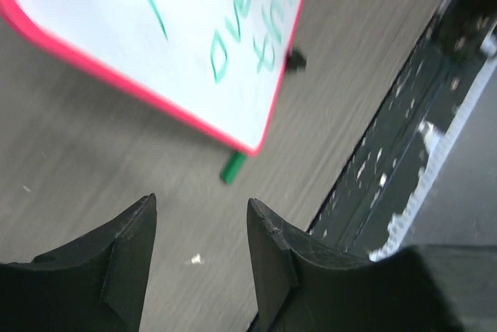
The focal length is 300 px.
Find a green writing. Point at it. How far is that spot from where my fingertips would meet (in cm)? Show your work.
Where the fingertips would meet: at (200, 203), depth ≈ 14.9 cm
Green writing: at (219, 45), depth ≈ 21.1 cm
Forward = object depth - fingertip depth = 21.1 - 14.9 = 6.2 cm
Right of the fingertips ≈ 1.2 cm
Down from the fingertips ≈ -10.5 cm
Straight-line distance = √(forward² + right² + down²) = √(6.2² + 1.2² + (-10.5)²) = 12.3 cm
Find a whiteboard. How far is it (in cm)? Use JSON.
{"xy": [192, 53], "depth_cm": 18.7}
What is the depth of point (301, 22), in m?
0.36
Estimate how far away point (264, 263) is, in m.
0.10
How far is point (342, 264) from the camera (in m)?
0.07
